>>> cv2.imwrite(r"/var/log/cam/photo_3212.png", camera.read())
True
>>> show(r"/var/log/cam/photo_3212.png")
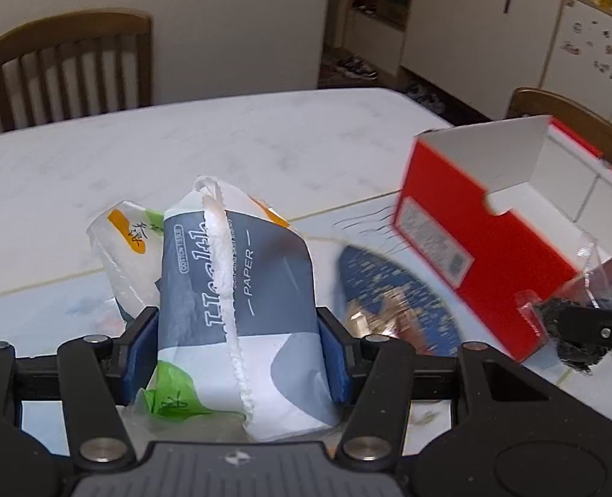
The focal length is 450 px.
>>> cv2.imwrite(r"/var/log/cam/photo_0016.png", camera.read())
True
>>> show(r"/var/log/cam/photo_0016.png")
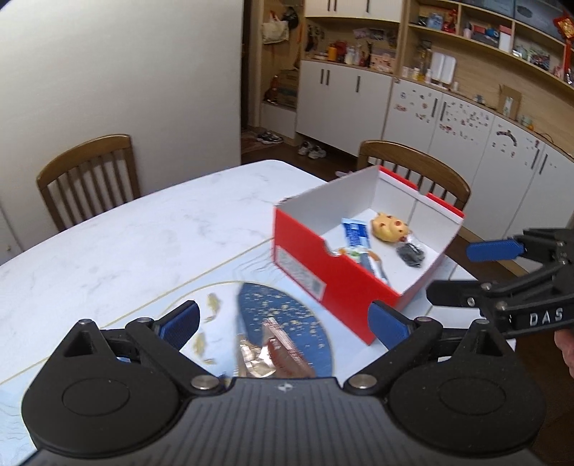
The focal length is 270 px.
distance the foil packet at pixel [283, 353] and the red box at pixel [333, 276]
Somewhere around 116 millimetres.
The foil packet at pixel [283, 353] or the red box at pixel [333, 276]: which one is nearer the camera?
the foil packet
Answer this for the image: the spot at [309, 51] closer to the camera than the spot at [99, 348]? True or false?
false
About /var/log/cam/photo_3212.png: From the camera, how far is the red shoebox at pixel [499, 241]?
About 360 millimetres.
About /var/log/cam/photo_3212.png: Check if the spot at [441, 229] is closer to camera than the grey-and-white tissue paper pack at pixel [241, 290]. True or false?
false
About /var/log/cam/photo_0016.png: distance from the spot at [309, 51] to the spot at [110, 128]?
That's roughly 2155 millimetres.
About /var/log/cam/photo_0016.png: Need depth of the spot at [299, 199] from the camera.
Close to 404 millimetres.
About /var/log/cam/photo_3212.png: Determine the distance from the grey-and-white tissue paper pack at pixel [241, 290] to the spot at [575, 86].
2221 millimetres
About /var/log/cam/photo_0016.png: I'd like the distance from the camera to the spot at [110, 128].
890 millimetres from the camera.
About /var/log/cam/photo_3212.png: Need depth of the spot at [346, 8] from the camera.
Approximately 2951 millimetres.
